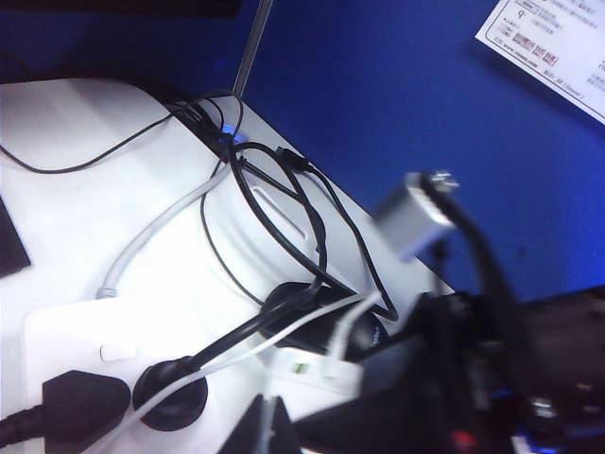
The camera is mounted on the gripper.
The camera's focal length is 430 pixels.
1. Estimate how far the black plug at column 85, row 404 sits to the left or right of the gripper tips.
Left 9.3 centimetres.
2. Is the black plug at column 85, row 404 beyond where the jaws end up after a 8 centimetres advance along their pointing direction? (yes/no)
No.
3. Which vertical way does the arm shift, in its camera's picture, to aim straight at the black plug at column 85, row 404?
Down.
